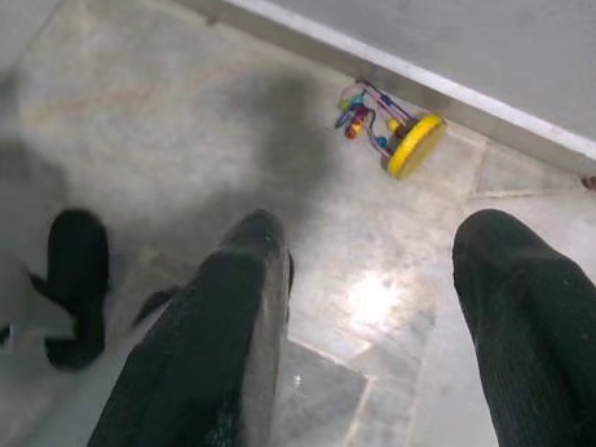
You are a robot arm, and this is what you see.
Q1. How far off is the spot at pixel 316,142 from whoever took this picture, in millimetres? A rough figure will do. Number only.
A1. 647

Q2. Judging from the image, how far is the spot at pixel 168,38 from the spot at pixel 316,142, in millimetres? A rough figure will do. Number only.
A2. 228

Q3. Report the depth value at the spot at pixel 389,377. [millimetres] A rough figure will do. Number only.
A3. 640

Q4. Estimate the real-world distance between the spot at pixel 374,198 and the spot at pixel 370,107. [millimetres] A rough figure will do. Number only.
A4. 110

Q5. Is the spot at pixel 374,198 at less than 1300 millimeters from the camera? Return a boolean.
A5. True

Q6. Order the spot at pixel 168,38 and the spot at pixel 244,339 by distance to the camera: which is closest?
A6. spot at pixel 244,339

Q7. Estimate the camera's range to the spot at pixel 136,286. [millimetres] A rough figure will do. Number only.
A7. 670

Q8. Guess how far the spot at pixel 370,107 is from the lens. [millimetres] A rough figure will do. Number only.
A8. 635

